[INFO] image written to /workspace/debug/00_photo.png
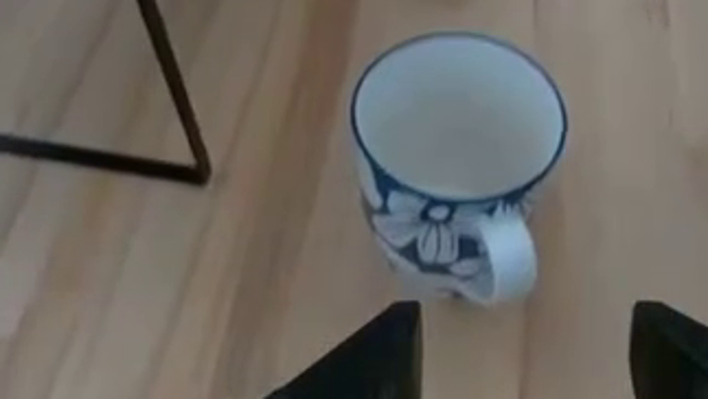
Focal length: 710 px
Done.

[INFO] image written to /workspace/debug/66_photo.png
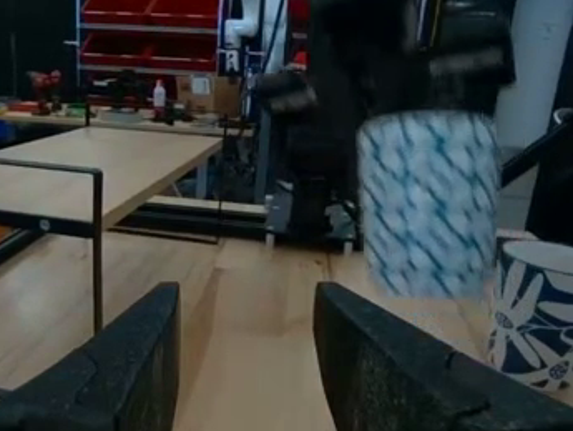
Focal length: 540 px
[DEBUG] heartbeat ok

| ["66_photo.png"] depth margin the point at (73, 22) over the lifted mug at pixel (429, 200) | 132.8 in |
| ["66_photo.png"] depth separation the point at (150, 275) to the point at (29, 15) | 119.6 in |
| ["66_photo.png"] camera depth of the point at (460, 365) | 2.9 in |
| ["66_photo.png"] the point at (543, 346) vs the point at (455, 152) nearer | the point at (455, 152) |
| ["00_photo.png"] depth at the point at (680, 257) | 13.9 in |
